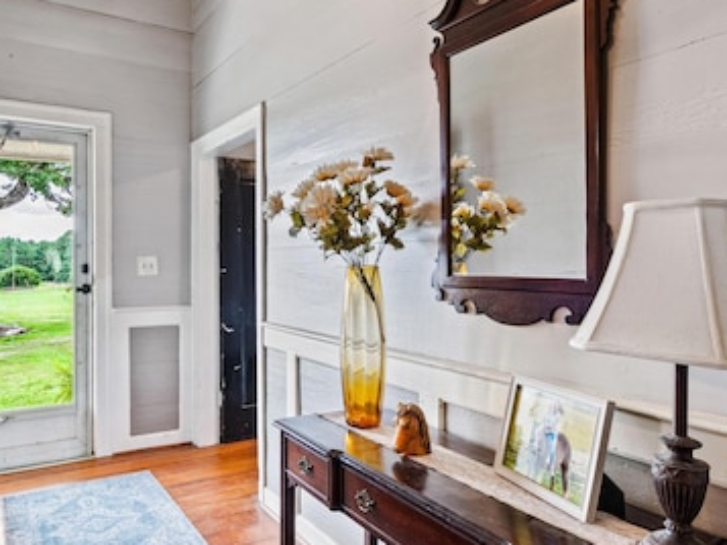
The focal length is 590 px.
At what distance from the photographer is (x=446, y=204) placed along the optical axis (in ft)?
5.64

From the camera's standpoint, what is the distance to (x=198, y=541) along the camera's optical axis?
251cm

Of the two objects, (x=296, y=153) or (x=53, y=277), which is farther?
(x=53, y=277)

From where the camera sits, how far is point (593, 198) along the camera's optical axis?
1.33 metres

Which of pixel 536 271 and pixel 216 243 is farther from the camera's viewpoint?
pixel 216 243

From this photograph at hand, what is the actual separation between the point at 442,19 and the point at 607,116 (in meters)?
0.63

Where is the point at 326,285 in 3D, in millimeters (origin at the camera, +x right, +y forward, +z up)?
(-155, 2406, -52)

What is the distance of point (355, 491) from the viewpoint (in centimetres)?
160

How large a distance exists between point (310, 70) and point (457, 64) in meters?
0.94

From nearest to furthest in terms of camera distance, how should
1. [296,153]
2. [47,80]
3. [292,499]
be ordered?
[292,499] < [296,153] < [47,80]

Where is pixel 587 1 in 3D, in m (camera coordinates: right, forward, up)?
(0.49, 1.33, 0.60)

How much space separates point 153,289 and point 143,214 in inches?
18.8

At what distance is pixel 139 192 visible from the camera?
3.60 m

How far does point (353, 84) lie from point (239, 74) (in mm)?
1183

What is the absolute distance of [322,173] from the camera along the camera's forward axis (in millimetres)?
1794

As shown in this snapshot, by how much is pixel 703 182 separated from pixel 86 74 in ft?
11.1

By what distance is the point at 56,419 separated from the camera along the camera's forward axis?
3459mm

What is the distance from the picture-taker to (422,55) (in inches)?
72.9

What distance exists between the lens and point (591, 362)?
1.36 metres

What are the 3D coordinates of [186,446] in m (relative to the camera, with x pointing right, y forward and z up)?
(-1.14, 3.75, -1.11)

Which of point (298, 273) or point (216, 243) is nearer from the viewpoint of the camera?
point (298, 273)

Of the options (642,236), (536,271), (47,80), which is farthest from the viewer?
(47,80)

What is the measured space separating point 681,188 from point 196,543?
2276 mm
